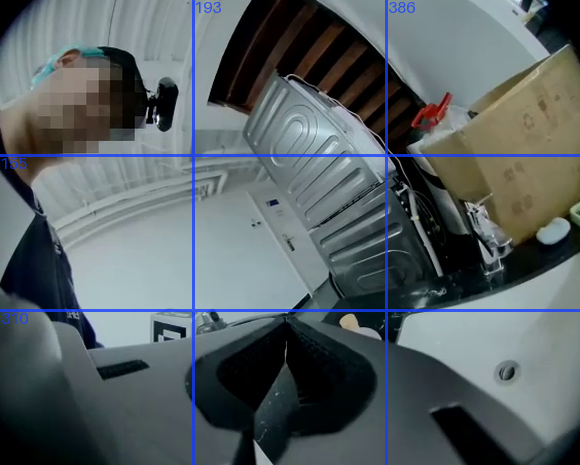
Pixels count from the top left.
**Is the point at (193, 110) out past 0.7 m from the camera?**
Yes.

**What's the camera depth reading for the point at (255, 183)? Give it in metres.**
2.75

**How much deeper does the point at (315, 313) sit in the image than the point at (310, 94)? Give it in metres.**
1.60

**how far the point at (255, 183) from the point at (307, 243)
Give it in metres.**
1.46

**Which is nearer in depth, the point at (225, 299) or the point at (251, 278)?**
point at (225, 299)

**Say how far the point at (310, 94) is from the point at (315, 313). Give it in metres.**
2.53

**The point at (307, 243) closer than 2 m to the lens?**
No.

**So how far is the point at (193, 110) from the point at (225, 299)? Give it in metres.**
2.06

